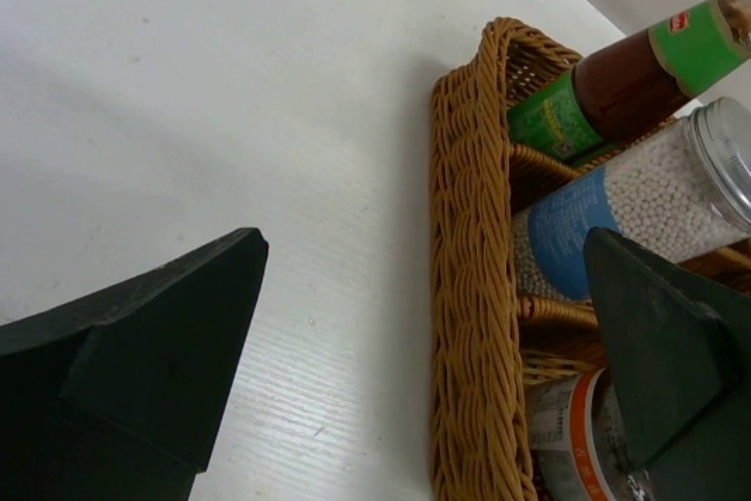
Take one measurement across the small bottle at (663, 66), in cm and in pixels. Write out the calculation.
Actual span ≈ 4.2 cm
Opposite edges: (643, 30), (684, 103)
Span in the image = √((684 − 643)² + (103 − 30)²) = 84 px
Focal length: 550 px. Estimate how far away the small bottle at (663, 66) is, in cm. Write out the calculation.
Distance from the camera = focal length × actual span ÷ span in the image = 550 × 4.2 ÷ 84 = 27.5 cm
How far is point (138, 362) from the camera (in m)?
0.090
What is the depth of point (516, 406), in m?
0.221
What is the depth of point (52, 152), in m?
0.214
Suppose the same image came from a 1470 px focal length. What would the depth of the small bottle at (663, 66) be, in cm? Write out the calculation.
Distance from the camera = focal length × actual span ÷ span in the image = 1470 × 4.2 ÷ 84 = 73.5 cm
